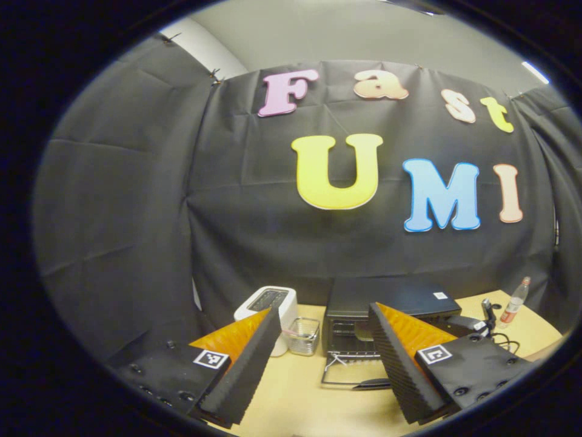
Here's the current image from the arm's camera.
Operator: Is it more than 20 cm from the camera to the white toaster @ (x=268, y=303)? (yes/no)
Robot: Yes
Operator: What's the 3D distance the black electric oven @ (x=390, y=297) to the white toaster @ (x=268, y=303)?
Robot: About 32.9 cm
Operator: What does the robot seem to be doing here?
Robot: It seems to be reaching toward the appliances on the table, perhaps to work the black oven-like one.
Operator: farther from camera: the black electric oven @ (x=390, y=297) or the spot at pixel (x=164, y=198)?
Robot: The spot at pixel (x=164, y=198)
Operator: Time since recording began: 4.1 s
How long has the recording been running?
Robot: The recording has been running for 4.1 seconds.
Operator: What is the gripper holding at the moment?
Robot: Nothing, it's empty
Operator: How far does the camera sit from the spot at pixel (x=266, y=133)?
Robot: About 74.7 cm
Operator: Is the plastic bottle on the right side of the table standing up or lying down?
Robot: Standing upright
